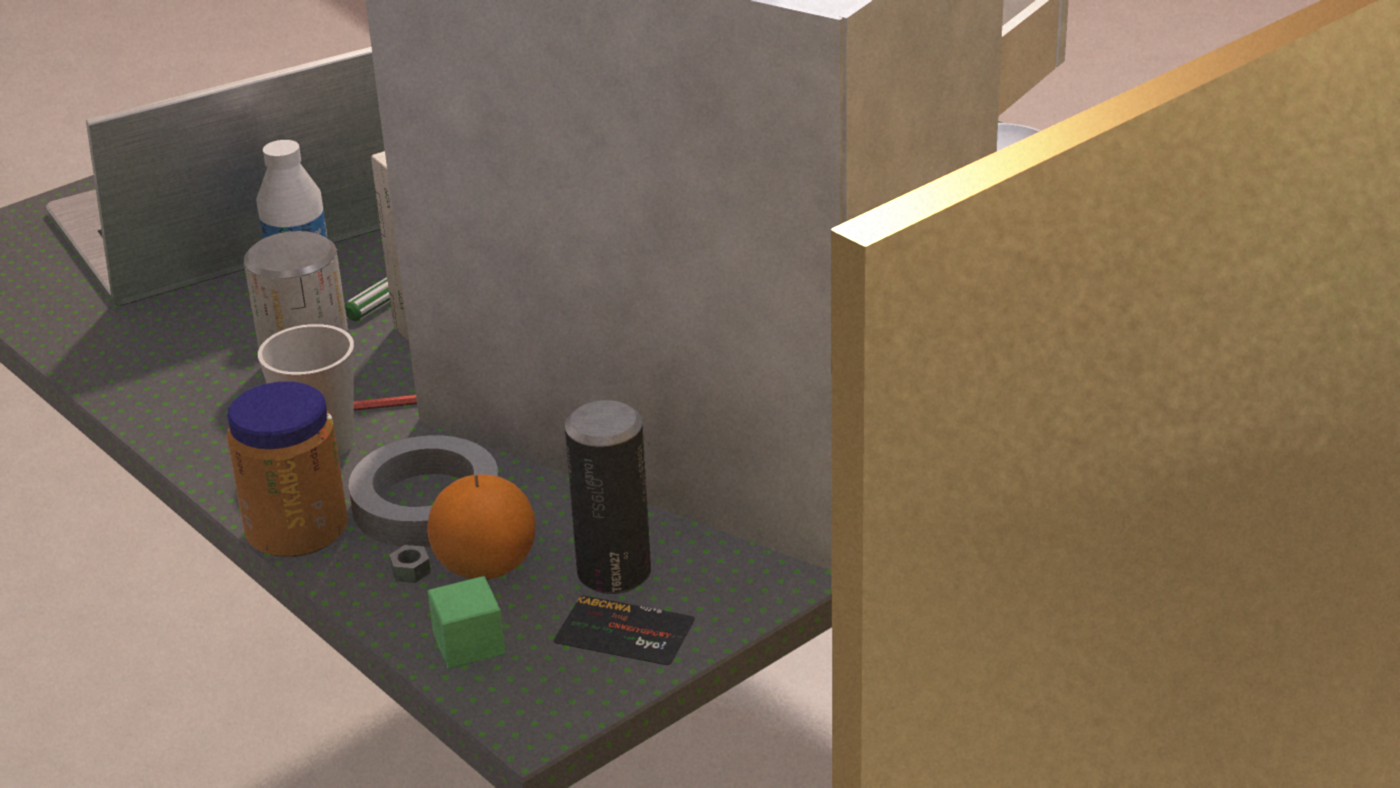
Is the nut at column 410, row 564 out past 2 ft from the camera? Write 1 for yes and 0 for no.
1

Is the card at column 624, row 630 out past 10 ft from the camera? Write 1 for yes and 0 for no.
0

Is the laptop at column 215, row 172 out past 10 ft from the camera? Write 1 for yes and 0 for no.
0

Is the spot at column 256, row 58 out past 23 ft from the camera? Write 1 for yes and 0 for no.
0

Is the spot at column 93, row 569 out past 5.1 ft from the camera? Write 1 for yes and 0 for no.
1

